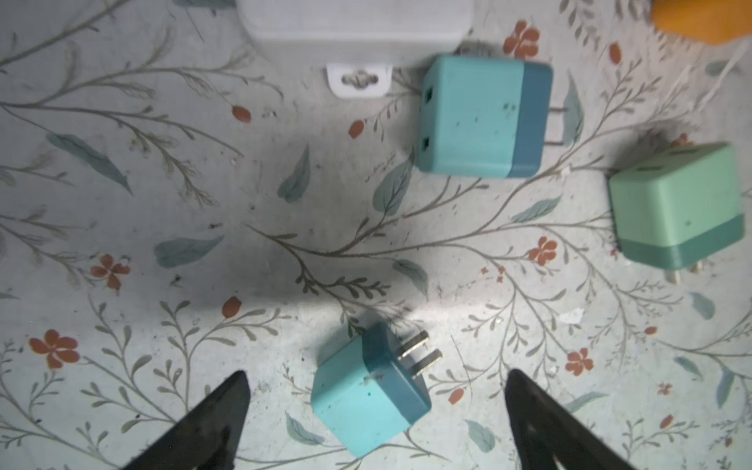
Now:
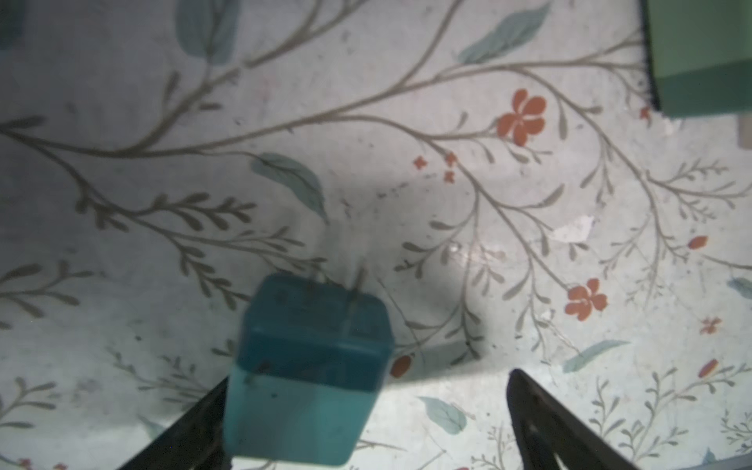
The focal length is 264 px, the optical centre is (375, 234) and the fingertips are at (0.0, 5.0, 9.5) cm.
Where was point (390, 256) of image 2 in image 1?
[460, 322]
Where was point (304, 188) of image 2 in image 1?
[419, 279]
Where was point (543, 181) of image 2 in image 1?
[554, 286]
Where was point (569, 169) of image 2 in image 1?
[569, 280]
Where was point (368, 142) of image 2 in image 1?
[458, 257]
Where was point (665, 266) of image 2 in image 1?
[631, 344]
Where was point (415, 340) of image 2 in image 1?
[468, 378]
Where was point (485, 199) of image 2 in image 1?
[519, 294]
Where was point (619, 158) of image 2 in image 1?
[598, 276]
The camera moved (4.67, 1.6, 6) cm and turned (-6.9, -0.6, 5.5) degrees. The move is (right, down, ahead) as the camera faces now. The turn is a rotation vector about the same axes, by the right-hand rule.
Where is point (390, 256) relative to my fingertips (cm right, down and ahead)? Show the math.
Match in image 1: (460, 322)
Lens distortion: small
Without the rotation = (460, 322) rotated by (6.9, 0.6, -5.5) degrees = (467, 280)
Shift in x = 467 - 390 = 77 px
Pixels from centre = 467 - 375 = 92 px
Depth = (focal length · move right - pixels from centre · move ahead) / shift = (264 · 4.67 - 92 · 6) / 77 = (1232.88 - 552) / 77 = 680.88 / 77 = 8.8 cm
Right of the camera = (x - centre x) · depth / focal length = (390 - 375) · 8.8 / 264 = 0.5 cm
Down from the camera = (y - centre y) · depth / focal length = (256 - 234) · 8.8 / 264 = 0.7 cm
From the fingertips = (right, down, depth) - fingertips = (0.5, 0.7, 8.8) - (0.0, 5.0, 9.5) = (0.5, -4.3, -0.7) cm
Between the fingers? no
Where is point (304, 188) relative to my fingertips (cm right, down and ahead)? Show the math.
Match in image 1: (419, 279)
Lens distortion: small
Without the rotation = (419, 279) rotated by (6.9, 0.6, -5.5) degrees = (424, 242)
Shift in x = 424 - 304 = 120 px
Pixels from centre = 424 - 375 = 49 px
Depth = (focal length · move right - pixels from centre · move ahead) / shift = (264 · 4.67 - 49 · 6) / 120 = (1232.88 - 294) / 120 = 938.88 / 120 = 7.8 cm
Right of the camera = (x - centre x) · depth / focal length = (304 - 375) · 7.8 / 264 = -2.1 cm
Down from the camera = (y - centre y) · depth / focal length = (188 - 234) · 7.8 / 264 = -1.4 cm
From the fingertips = (right, down, depth) - fingertips = (-2.1, -1.4, 7.8) - (0.0, 5.0, 9.5) = (-2.1, -6.4, -1.7) cm
Between the fingers? no
